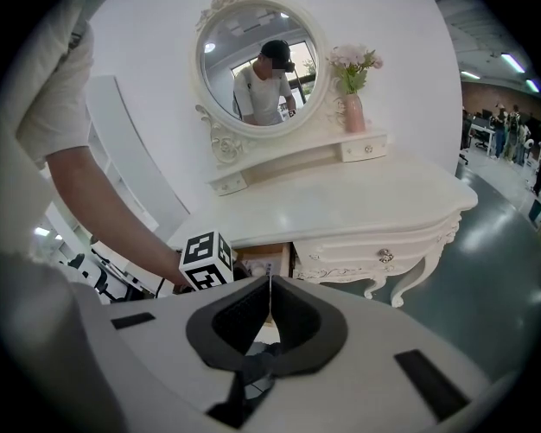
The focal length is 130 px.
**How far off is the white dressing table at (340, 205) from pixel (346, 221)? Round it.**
2 in

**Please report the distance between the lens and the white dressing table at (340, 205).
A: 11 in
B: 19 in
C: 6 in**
A

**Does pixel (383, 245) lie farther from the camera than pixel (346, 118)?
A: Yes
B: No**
B

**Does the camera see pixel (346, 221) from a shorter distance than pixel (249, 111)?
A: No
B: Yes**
B

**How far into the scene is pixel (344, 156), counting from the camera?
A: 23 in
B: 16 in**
B

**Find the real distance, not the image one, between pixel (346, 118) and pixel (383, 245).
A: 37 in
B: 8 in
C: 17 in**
C

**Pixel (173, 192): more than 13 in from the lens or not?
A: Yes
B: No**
A

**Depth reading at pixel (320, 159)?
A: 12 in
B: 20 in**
B

